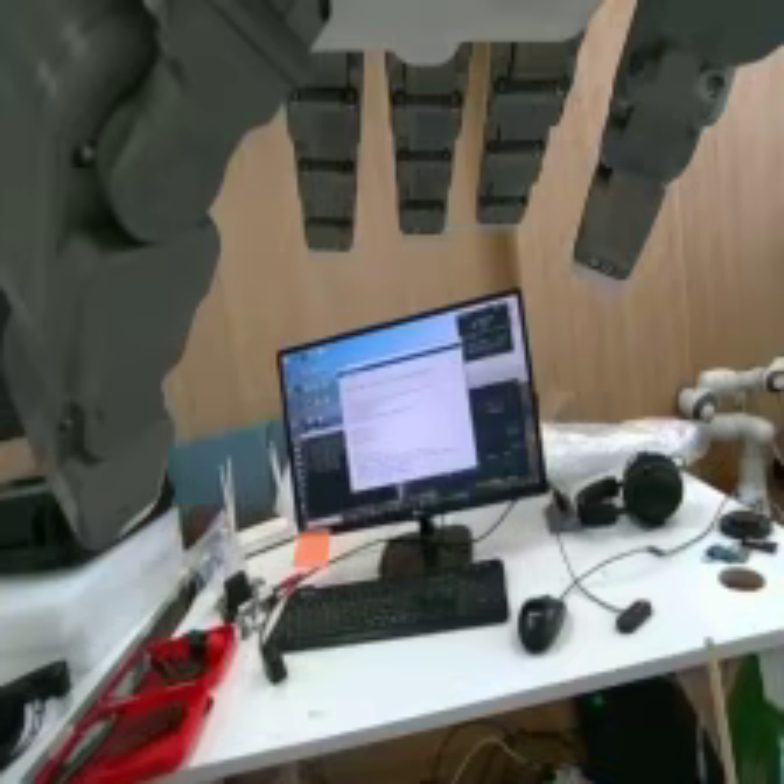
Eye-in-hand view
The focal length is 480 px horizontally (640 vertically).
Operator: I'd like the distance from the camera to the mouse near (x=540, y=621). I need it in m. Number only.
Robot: 0.722
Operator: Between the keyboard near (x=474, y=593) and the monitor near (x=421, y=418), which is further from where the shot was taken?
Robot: monitor
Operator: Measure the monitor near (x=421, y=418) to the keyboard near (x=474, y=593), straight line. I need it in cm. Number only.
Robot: 29.3
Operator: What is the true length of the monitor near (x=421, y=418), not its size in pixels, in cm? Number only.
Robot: 52.5
